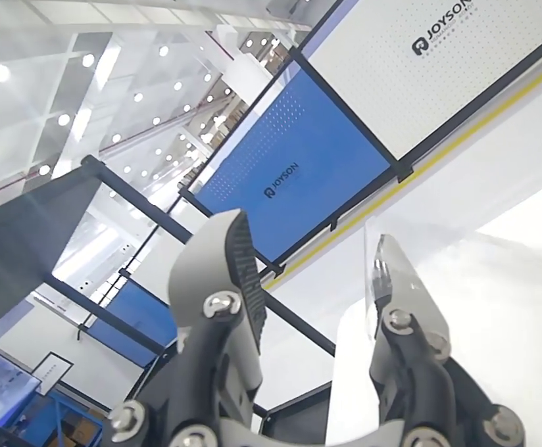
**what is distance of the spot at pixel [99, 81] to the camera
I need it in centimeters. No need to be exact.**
1043 cm.

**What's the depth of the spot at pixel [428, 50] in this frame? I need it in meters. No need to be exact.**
1.82 m.

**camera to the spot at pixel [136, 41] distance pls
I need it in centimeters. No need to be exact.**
1015 cm.

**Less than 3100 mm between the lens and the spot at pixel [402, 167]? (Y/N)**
Y.

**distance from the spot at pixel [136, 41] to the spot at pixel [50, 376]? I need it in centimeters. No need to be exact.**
1007 cm.

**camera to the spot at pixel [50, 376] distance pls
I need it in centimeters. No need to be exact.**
325 cm.

